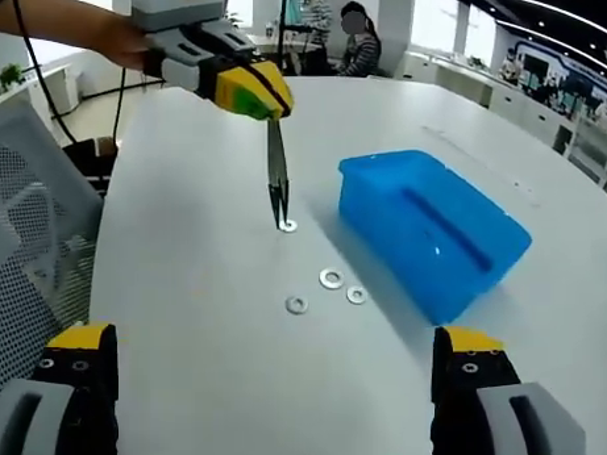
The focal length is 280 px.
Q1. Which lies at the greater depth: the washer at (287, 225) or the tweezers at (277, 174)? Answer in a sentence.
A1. Between the washer at (287, 225) and the tweezers at (277, 174), the more distant from the lens is the washer.

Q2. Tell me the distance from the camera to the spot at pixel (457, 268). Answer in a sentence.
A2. From where the picture was taken, the spot at pixel (457, 268) is about 0.228 meters away.

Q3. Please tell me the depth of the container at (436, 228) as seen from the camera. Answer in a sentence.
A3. As far as I can tell, the container at (436, 228) is 0.271 meters from the camera.

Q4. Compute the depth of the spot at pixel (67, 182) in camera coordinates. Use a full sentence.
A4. The camera's distance to the spot at pixel (67, 182) comes out to 0.212 meters.

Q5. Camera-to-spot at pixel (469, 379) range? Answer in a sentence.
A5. The spot at pixel (469, 379) lies at roughly 0.066 meters from the camera.

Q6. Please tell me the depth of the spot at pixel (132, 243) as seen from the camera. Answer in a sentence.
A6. Relative to the camera, the spot at pixel (132, 243) sits at a depth of 0.216 meters.

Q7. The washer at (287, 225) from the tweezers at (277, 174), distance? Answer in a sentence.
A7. distance from the washer at (287, 225) to the tweezers at (277, 174) is roughly 0.066 meters

